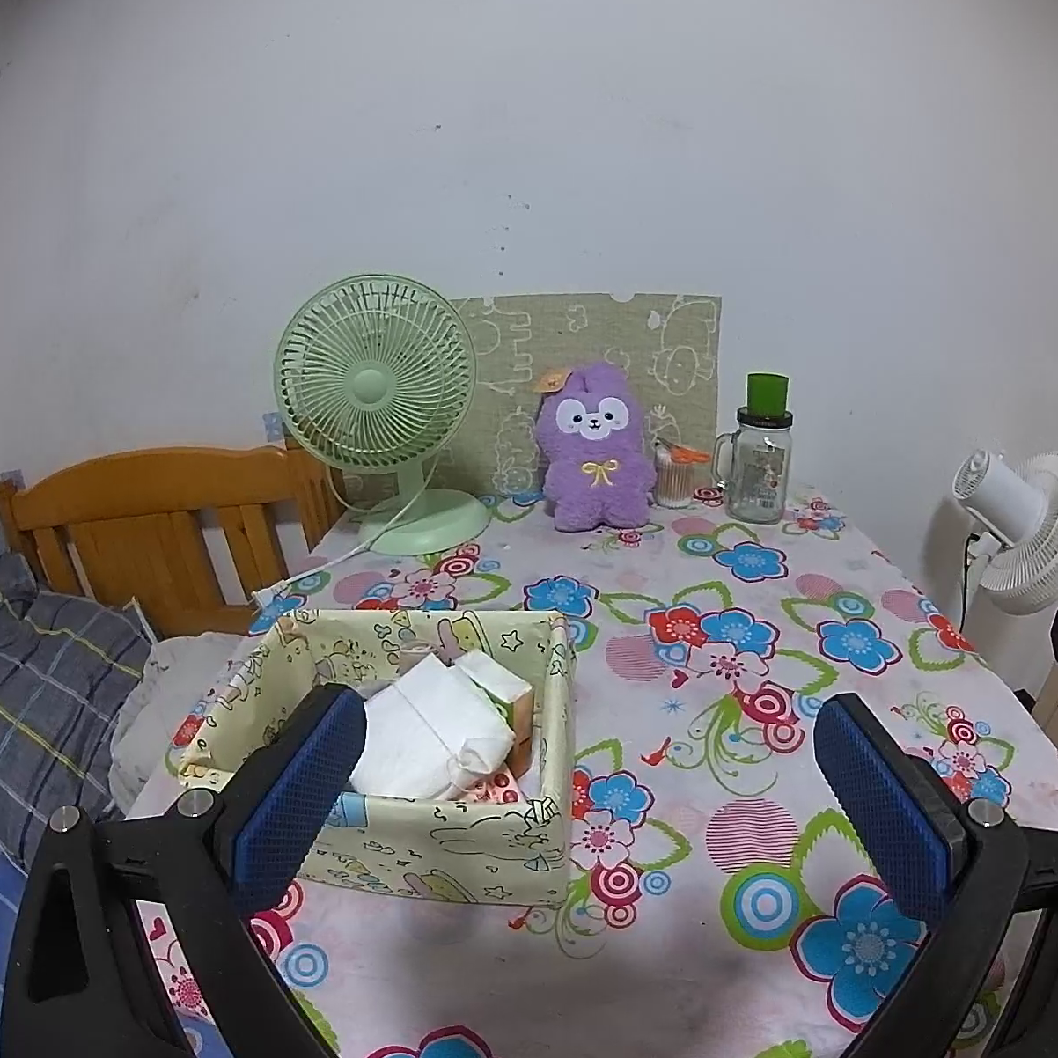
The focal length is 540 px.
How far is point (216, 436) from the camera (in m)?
0.714
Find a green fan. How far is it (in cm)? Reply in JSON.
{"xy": [378, 357], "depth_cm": 49.1}
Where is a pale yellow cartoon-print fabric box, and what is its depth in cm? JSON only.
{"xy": [441, 850], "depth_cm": 20.8}
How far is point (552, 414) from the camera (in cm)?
67.9
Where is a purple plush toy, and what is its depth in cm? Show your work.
Location: (588, 425)
Opposite edges: (545, 454), (642, 442)
Span in pixels = √((642 − 545)² + (454 − 442)²) = 98 px
Real span ≈ 12.3 cm
Distance = focal length × real span ÷ span in pixels = 540 × 12.3 ÷ 98 = 67.8 cm
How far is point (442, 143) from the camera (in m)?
0.574
